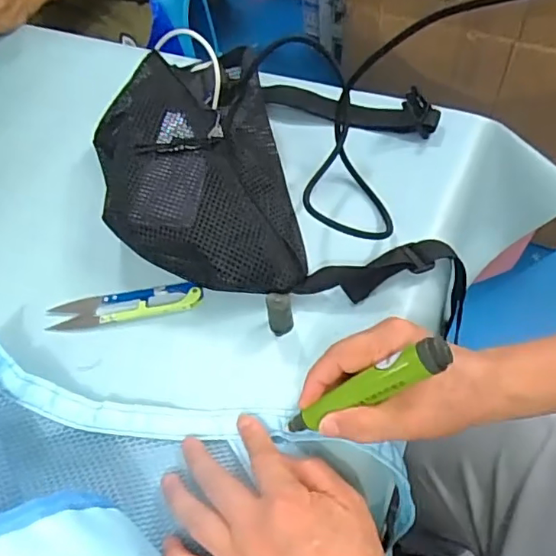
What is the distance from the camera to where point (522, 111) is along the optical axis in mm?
1041

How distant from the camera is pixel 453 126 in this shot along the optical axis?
0.503 meters

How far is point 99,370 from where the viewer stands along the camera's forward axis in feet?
1.292

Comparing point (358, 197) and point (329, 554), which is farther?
point (358, 197)

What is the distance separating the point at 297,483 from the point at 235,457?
6.0 cm

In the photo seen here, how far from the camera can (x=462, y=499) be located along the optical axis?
50.9 cm

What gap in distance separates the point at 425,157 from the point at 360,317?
0.178m

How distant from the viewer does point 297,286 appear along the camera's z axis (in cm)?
40.2

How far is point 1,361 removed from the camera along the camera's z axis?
0.366 meters

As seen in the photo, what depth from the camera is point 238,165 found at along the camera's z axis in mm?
434

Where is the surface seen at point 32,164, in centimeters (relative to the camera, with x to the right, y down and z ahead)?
(-24.1, -11.1, 53.6)

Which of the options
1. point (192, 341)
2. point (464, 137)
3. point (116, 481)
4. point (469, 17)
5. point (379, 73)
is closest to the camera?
point (116, 481)

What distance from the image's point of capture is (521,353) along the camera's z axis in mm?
323

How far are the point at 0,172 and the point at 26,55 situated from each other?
0.178 m

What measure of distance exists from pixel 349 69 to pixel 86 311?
2.925 ft

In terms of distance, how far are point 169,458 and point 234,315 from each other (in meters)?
0.111

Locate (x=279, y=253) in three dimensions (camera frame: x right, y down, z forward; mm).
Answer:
(1, -18, 404)

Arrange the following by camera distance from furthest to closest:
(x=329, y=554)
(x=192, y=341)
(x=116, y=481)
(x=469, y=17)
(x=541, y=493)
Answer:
1. (x=469, y=17)
2. (x=541, y=493)
3. (x=192, y=341)
4. (x=116, y=481)
5. (x=329, y=554)

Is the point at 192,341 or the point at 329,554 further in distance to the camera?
the point at 192,341

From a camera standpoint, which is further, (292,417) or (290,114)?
(290,114)

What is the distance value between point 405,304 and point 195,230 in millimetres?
164

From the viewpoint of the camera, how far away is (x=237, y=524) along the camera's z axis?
292 mm

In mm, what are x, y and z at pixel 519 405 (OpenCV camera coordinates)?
(136, 72, 306)
